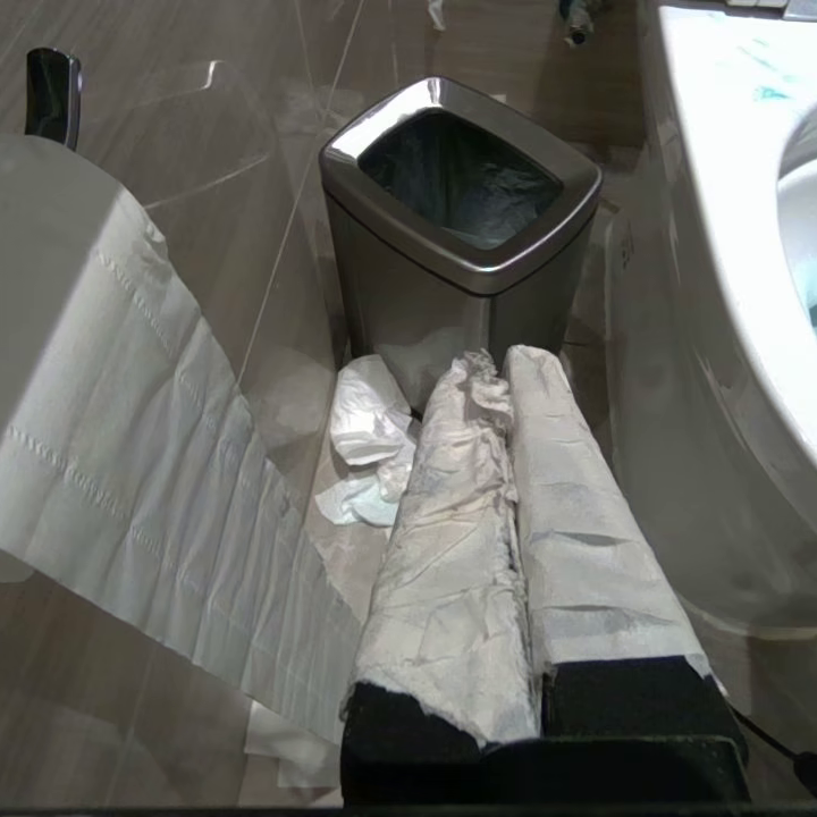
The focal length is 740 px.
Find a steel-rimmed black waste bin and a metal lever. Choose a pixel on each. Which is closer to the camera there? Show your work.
Steel-rimmed black waste bin: at (462, 194), depth ≈ 74.5 cm
Metal lever: at (53, 69), depth ≈ 20.1 cm
Comparison: 20.1 < 74.5
Closer to the camera: metal lever
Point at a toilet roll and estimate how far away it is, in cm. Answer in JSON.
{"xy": [13, 415], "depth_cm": 16.8}
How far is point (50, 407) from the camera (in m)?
0.178
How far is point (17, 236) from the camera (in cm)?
18.3
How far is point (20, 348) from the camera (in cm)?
17.4
